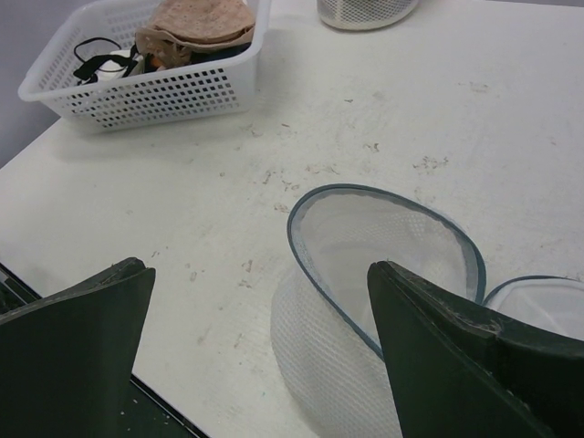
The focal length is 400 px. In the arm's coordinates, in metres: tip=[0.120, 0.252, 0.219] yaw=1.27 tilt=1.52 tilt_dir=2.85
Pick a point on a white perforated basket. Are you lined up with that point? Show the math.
White perforated basket: pixel (208, 88)
Where the gripper would land if lowered straight down: (316, 380)
Error right in the image ~ -0.111 m
Error up in the image ~ 0.364 m
Image right, in the arm's axes = (cos(yaw), sin(yaw)) = (cos(1.27), sin(1.27)) = (0.296, 0.955)
Image up, in the arm's axes = (-sin(yaw), cos(yaw)) = (-0.955, 0.296)
Move = error right * image right + error up * image up = -0.111 * (0.296, 0.955) + 0.364 * (-0.955, 0.296) = (-0.380, 0.002) m
Goal = tip + move = (0.120, 0.252) + (-0.380, 0.002) = (-0.260, 0.254) m
Distance to move = sqrt((-0.380)**2 + 0.002**2) = 0.380 m
Lined up (within 0.02 m)? 0.380 >= 0.02, so no
